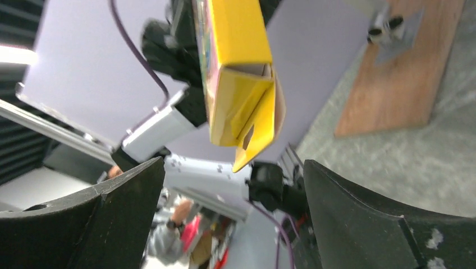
Measured left/right from the fingertips, the board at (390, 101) sits 275 mm right.
The board is at a depth of 440 mm.
